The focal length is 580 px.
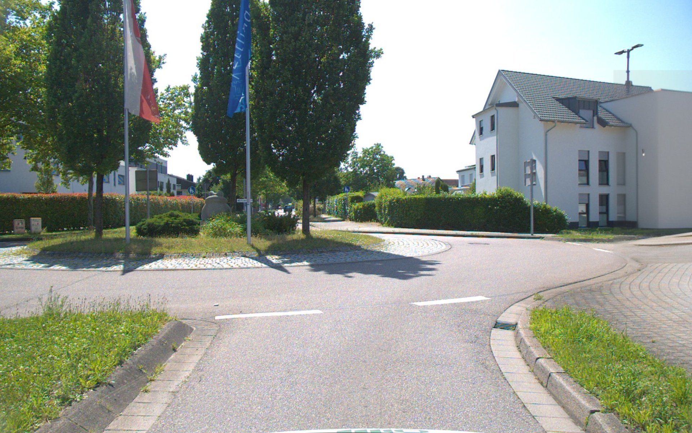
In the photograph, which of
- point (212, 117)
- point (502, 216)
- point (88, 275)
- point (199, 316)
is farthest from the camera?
point (502, 216)

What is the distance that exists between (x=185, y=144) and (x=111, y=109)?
62.2 ft

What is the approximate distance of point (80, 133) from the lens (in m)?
18.3

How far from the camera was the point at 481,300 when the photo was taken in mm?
9707

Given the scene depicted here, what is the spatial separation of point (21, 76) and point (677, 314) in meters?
26.9

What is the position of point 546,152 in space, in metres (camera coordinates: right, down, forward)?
(12.71, -3.74, 38.02)

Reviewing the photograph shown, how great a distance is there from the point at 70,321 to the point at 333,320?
10.6 ft

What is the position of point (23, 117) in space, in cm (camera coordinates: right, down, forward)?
(-1621, -450, 2874)

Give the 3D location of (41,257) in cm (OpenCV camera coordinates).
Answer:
(-850, 117, 1594)

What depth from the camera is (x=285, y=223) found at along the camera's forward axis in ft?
68.3

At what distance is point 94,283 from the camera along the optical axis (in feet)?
37.5

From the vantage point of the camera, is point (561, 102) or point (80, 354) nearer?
point (80, 354)

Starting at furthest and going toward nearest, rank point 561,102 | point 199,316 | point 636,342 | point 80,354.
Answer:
point 561,102 > point 199,316 > point 636,342 > point 80,354

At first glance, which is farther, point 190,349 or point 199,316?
point 199,316

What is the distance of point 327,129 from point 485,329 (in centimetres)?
1126

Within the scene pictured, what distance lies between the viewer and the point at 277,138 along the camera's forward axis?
19.3 m

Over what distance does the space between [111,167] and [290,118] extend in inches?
249

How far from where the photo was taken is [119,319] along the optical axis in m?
6.74

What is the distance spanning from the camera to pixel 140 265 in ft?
45.9

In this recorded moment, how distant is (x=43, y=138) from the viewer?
30.8m

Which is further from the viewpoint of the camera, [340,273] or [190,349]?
[340,273]

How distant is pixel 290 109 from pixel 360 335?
38.8 ft

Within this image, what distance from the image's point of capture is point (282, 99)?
17.9 meters
